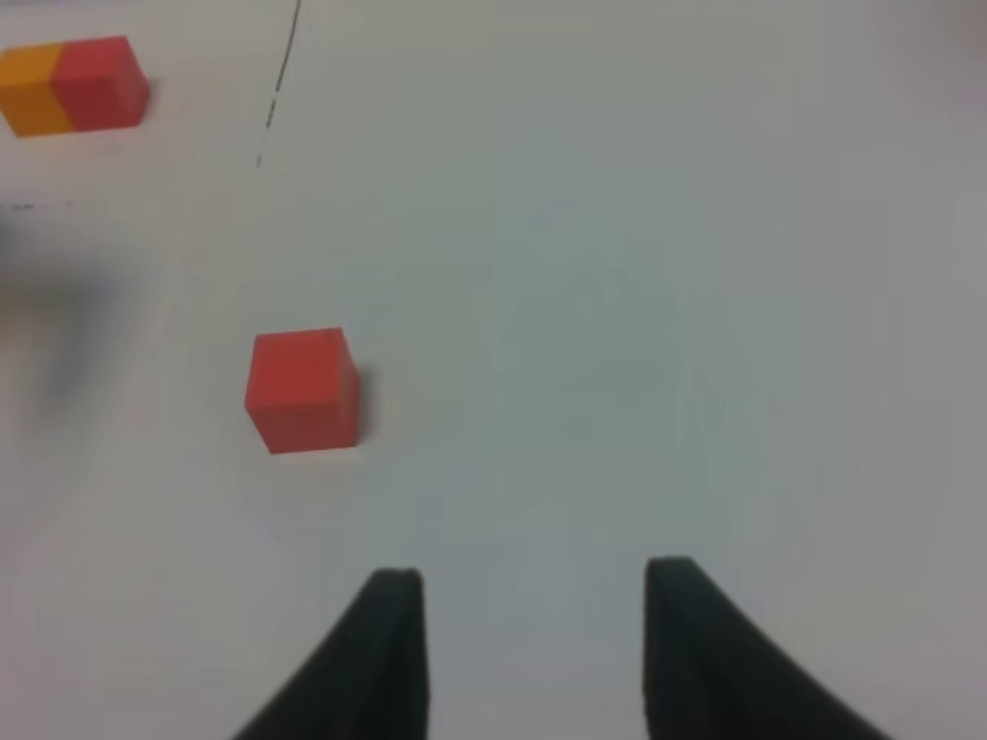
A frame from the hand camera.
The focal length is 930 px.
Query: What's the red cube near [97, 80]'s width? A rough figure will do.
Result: Close to 2 inches.
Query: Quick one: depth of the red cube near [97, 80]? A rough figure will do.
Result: I'd estimate 21 inches.
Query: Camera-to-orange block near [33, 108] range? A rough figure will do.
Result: The orange block near [33, 108] sits about 22 inches away.
